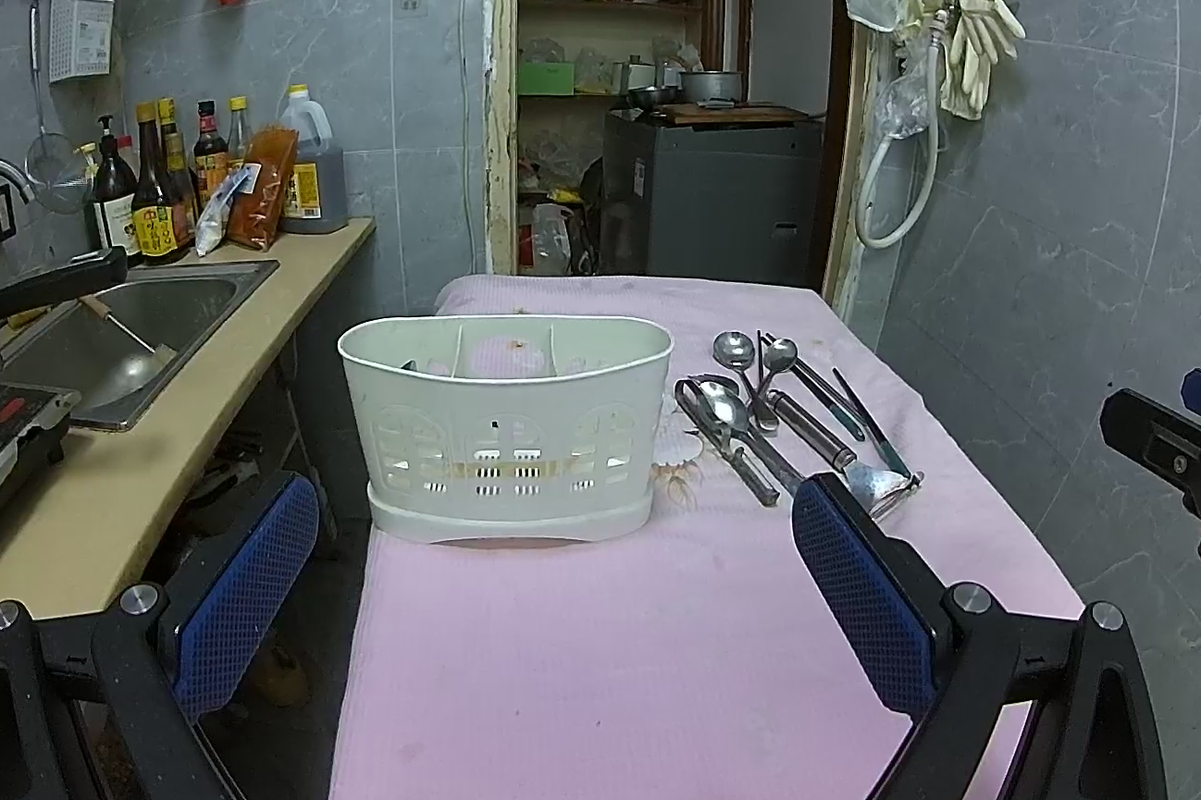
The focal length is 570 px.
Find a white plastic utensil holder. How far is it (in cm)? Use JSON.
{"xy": [506, 434], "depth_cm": 29.6}
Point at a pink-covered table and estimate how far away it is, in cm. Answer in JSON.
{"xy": [612, 670], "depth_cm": 25.4}
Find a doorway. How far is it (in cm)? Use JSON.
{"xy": [659, 41], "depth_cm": 207.4}
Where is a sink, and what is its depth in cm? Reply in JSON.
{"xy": [103, 372], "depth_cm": 64.9}
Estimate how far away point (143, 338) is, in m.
0.708
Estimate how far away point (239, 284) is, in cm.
69.4
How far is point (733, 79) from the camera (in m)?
1.536
